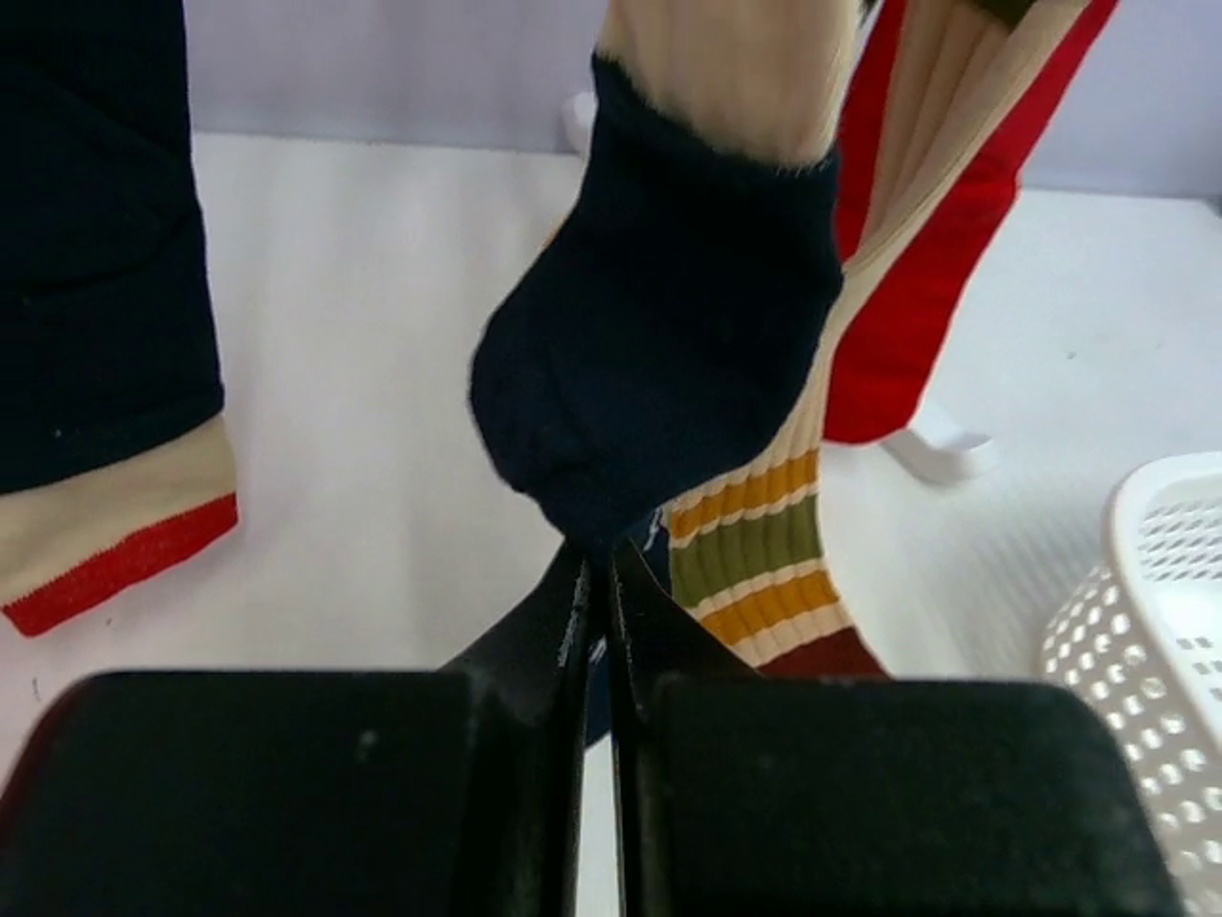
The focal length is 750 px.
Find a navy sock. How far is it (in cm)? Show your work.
Location: (642, 363)
Edges: (571, 537), (727, 154)
Span in the image = sqrt((727 - 571)^2 + (537 - 154)^2) = 414 px
Actual span ≈ 6.1 cm
Depth = focal length * actual span / span in the image = 750 * 6.1 / 414 = 11.1 cm
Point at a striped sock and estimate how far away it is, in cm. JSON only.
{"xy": [749, 564], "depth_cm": 30.8}
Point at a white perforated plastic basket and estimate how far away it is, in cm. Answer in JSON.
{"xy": [1135, 640], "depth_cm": 24.9}
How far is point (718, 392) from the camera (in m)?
0.115
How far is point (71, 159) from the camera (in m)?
0.148
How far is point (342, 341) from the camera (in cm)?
37.6
